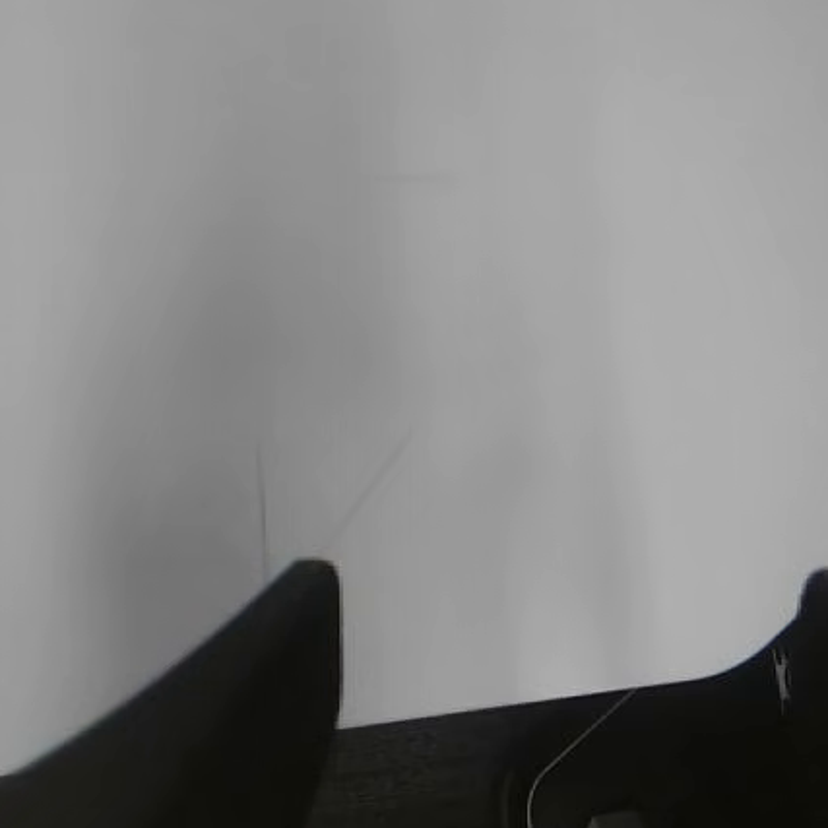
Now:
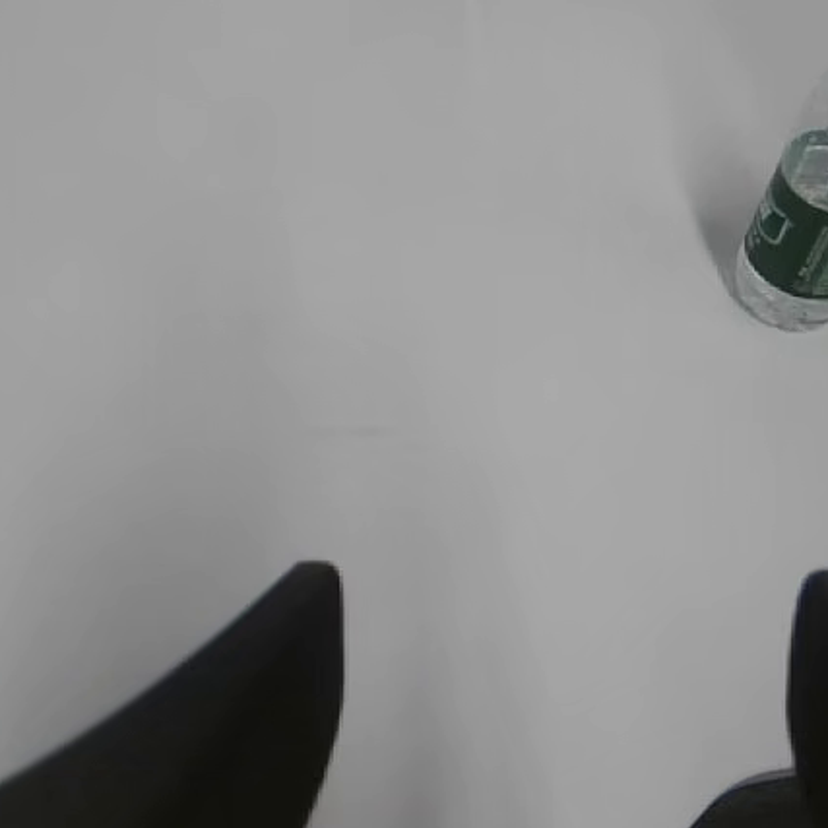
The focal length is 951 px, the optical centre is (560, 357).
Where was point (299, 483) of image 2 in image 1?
[377, 240]
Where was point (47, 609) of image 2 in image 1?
[121, 380]
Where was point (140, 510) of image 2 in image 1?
[205, 269]
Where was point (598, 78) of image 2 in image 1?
out of view
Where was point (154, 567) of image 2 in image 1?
[227, 335]
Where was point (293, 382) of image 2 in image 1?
[363, 110]
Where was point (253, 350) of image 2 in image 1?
[313, 64]
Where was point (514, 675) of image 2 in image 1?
[615, 466]
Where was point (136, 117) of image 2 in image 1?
out of view
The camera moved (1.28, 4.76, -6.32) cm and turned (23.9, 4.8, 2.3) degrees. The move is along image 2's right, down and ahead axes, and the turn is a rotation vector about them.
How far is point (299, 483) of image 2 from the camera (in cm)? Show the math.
Match in image 1: (377, 240)
Lens distortion: small
With the camera's turn undone = (377, 240) rotated by (-23.9, -4.8, -2.3) degrees = (286, 657)
Shift in y = 657 - 483 = 174 px
Pixels from centre = 657 - 357 = 300 px
Depth = (focal length × move down - pixels from centre × move ahead) / shift = (951 × 4.76 - 300 × (-6.32)) / 174 = (4526.76 - (-1896)) / 174 = 6422.76 / 174 = 36.9 cm
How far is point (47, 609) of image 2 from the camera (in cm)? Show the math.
Match in image 1: (121, 380)
Lens distortion: small
With the camera's turn undone = (121, 380) rotated by (-23.9, -4.8, -2.3) degrees = (-28, 842)
Shift in y = 842 - 609 = 233 px
Pixels from centre = 842 - 357 = 485 px
Depth = (focal length × move down - pixels from centre × move ahead) / shift = (951 × 4.76 - 485 × (-6.32)) / 233 = (4526.76 - (-3065.2)) / 233 = 7591.96 / 233 = 32.6 cm
